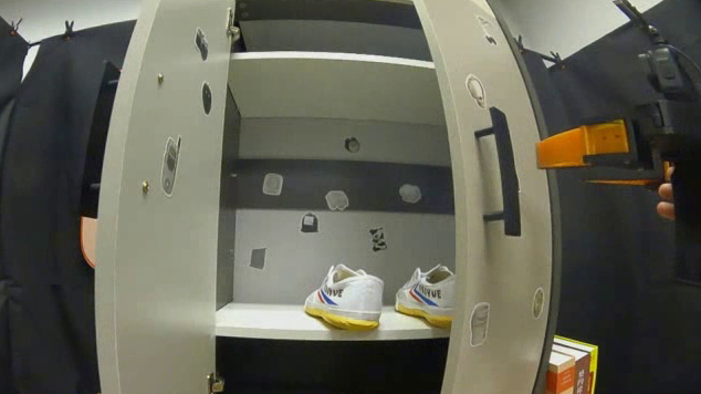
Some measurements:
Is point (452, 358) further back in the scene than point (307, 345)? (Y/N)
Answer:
N
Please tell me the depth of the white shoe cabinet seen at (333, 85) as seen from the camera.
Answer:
0.626 meters or so.
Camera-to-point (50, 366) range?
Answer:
Somewhere near 0.633 meters.
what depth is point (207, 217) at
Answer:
About 0.377 meters.
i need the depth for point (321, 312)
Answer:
Looks like 0.457 meters.
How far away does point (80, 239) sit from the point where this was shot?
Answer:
It's 0.766 meters away.
